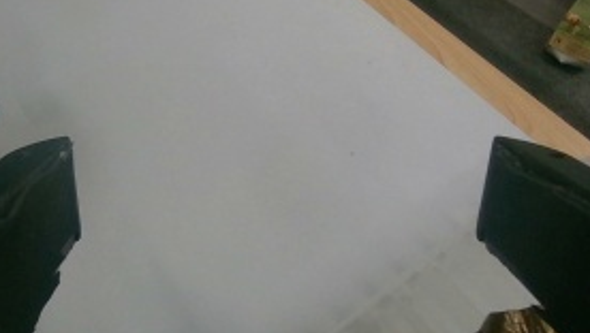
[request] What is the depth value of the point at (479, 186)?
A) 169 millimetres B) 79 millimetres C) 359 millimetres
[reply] C
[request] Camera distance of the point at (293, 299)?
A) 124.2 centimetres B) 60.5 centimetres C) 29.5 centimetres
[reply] C
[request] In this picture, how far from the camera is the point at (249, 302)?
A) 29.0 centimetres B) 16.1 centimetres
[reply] A
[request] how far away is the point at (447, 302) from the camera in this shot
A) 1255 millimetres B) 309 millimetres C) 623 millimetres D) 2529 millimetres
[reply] B
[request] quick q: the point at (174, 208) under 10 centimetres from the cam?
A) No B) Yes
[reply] A
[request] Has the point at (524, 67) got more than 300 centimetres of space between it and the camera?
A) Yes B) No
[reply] B
